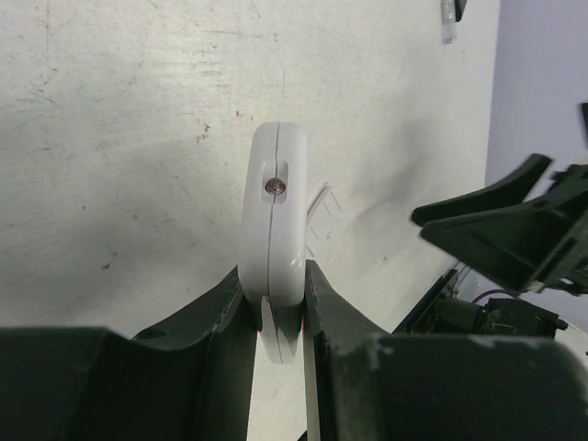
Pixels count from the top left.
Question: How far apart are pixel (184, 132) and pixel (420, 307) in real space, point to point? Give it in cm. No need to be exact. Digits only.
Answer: 43

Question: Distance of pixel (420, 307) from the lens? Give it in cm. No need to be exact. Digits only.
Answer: 50

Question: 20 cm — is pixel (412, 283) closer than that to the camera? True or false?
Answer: false

